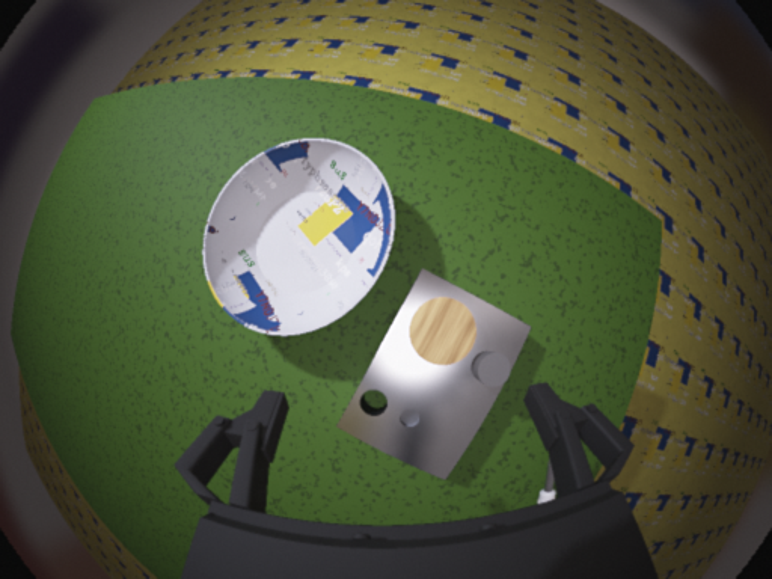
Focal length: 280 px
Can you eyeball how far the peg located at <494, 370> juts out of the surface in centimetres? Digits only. 2.3
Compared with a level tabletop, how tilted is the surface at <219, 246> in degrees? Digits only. 53
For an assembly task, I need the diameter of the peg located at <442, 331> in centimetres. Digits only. 5.2
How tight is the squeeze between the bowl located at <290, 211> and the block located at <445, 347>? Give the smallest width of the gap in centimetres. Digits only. 3.0
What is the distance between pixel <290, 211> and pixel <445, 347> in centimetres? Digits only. 20.0
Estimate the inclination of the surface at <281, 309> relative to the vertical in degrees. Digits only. 50
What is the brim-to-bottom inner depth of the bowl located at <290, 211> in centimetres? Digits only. 4.1
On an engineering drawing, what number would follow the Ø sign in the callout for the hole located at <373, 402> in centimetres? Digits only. 2.3
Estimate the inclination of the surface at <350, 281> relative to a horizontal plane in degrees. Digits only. 39
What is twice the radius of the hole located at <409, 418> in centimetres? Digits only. 1.6
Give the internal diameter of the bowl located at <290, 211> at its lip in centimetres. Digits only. 17.9
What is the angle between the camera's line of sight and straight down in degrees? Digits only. 10
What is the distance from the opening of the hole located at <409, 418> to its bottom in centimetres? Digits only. 0.7
